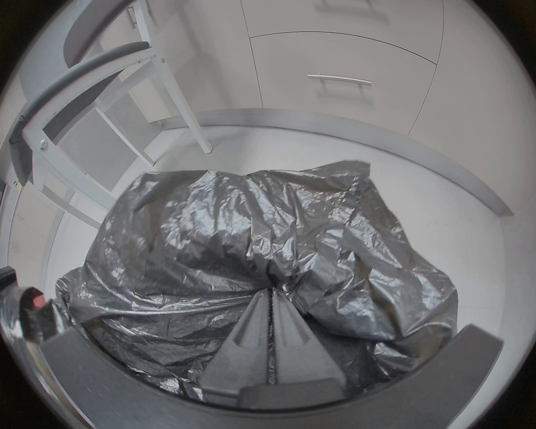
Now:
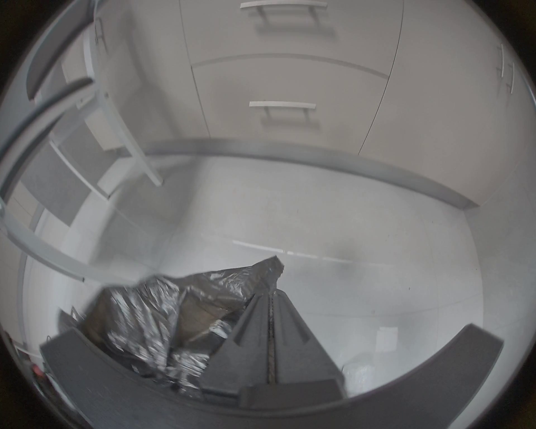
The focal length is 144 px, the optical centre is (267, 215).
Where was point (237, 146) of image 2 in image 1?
[287, 119]
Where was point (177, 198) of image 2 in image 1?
[226, 164]
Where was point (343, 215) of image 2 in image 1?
[391, 194]
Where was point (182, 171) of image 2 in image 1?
[231, 140]
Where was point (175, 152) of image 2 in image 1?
[222, 124]
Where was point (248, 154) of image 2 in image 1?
[298, 129]
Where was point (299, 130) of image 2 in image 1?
[353, 105]
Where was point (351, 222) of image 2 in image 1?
[398, 202]
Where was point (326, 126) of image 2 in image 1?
[380, 103]
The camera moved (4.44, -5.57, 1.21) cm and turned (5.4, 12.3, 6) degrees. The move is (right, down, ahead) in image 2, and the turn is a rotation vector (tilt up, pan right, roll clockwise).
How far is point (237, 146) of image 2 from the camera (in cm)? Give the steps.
Same point in image 1: (287, 119)
Lens distortion: too large to triangulate
Depth by eye ≈ 50.2 cm
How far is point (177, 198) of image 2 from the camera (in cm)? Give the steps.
Same point in image 1: (226, 164)
Lens distortion: too large to triangulate
Depth by eye ≈ 42.9 cm
